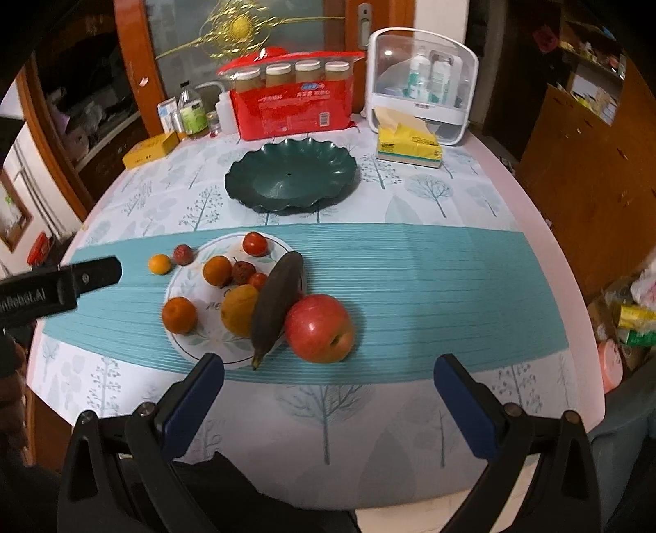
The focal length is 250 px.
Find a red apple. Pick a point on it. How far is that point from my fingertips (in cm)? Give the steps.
Where the fingertips would meet: pixel (330, 351), depth: about 12.9 cm
Red apple: pixel (320, 332), depth: about 21.6 cm
Forward = object depth - fingertip depth = 21.6 - 12.9 = 8.7 cm
Right of the fingertips: about -0.9 cm
Down from the fingertips: about 0.7 cm
Distance = sqrt(forward^2 + right^2 + down^2) = sqrt(8.7^2 + (-0.9)^2 + 0.7^2) = 8.8 cm
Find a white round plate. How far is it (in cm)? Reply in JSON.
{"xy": [210, 335], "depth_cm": 27.6}
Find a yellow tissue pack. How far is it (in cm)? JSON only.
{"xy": [406, 139], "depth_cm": 42.9}
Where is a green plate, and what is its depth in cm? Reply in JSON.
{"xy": [290, 173], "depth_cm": 44.1}
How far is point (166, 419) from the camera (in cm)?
6.3
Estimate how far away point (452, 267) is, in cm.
32.3
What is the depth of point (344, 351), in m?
0.235
